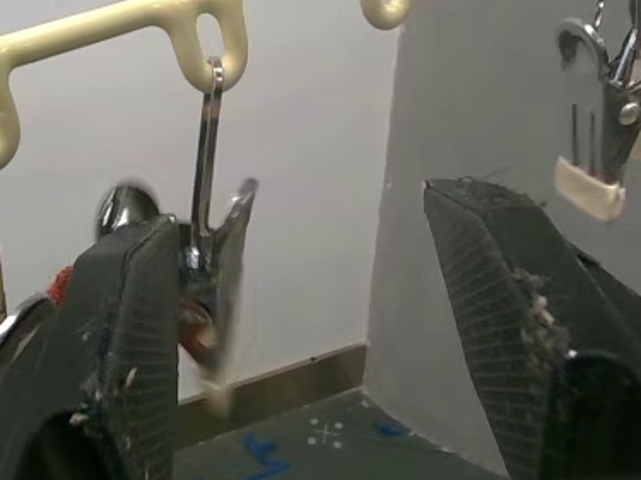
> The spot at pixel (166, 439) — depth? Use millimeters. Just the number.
83
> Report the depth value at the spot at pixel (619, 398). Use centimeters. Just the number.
6.9
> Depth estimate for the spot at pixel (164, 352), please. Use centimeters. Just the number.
8.6
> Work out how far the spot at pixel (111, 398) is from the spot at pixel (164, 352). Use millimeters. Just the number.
20
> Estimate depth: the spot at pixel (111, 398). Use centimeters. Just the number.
6.6
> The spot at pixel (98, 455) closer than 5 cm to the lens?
no
